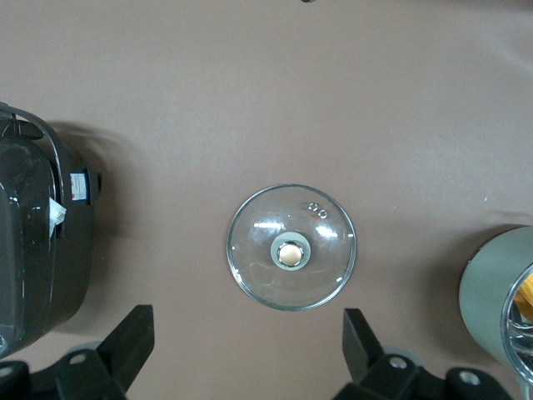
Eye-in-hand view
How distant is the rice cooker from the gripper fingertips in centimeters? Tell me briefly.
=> Close to 45 cm.
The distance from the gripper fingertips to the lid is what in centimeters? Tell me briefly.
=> I estimate 39 cm.
